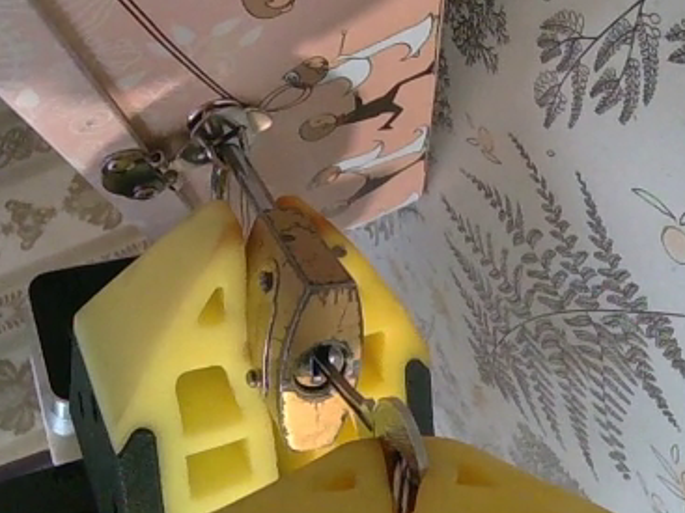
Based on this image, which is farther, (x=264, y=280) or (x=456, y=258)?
(x=456, y=258)

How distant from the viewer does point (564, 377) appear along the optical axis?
0.694 ft

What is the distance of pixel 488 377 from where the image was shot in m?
0.287

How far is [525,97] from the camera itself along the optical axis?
16.3 centimetres

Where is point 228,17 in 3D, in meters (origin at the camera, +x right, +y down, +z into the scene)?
(-0.020, -0.042, 0.128)

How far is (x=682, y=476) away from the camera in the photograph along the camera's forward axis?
167 mm

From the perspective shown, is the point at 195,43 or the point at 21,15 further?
the point at 195,43

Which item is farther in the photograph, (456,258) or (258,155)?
(456,258)

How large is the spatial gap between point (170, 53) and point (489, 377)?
20.0 centimetres

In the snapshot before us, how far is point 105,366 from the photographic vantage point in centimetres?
12.5

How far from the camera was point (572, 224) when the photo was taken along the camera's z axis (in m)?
0.168

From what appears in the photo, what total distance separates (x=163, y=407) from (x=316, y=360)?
0.027 metres

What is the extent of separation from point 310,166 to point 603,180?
8.2cm

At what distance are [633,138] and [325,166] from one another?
0.309ft

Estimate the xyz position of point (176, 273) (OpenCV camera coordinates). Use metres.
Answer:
(-0.027, 0.003, 0.124)

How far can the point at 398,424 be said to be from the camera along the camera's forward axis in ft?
0.287

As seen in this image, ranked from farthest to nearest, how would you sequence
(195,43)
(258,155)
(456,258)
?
(456,258) > (258,155) > (195,43)

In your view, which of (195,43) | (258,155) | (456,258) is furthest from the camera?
(456,258)

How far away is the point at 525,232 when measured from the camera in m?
0.194

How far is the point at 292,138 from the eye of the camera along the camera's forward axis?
0.180m

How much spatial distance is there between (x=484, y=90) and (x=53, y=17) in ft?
0.353

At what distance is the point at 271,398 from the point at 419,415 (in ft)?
0.122

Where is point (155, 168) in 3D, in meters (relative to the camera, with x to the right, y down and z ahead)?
(-0.039, -0.019, 0.155)
